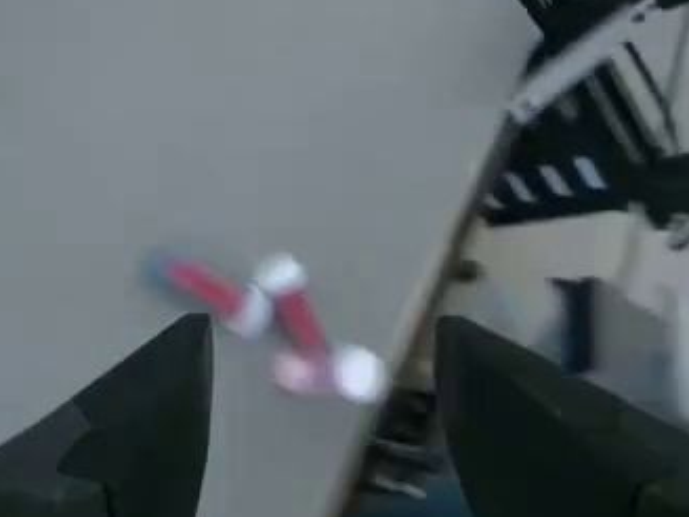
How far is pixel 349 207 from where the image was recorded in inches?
17.95

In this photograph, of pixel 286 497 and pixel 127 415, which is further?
pixel 286 497

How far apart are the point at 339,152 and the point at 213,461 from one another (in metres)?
0.21

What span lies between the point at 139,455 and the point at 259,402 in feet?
1.08

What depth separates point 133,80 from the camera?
0.35 metres

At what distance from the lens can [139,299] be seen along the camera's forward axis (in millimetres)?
338

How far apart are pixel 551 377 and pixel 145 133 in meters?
0.30

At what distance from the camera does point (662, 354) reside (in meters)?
1.29

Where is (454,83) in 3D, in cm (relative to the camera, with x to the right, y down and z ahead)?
(8.7, -14.3, 55.9)

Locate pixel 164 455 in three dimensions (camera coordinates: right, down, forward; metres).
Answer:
(-0.020, 0.022, 0.075)

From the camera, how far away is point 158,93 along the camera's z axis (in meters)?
0.36

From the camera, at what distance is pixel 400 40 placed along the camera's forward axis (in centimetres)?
51.3

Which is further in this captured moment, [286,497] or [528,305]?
[528,305]

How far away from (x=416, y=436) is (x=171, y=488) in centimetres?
36.4

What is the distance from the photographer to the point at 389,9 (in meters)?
0.51

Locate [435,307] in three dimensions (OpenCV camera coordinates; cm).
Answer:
(6.4, 3.6, 51.0)

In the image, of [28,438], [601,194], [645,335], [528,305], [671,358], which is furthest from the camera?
[528,305]

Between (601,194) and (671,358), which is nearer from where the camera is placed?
(601,194)

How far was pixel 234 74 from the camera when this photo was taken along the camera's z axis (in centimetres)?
39.6

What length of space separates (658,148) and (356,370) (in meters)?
0.56

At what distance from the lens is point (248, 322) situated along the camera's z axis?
1.201 feet

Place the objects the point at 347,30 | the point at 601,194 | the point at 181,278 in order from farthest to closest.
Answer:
the point at 601,194 > the point at 347,30 > the point at 181,278

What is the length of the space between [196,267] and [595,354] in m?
1.26
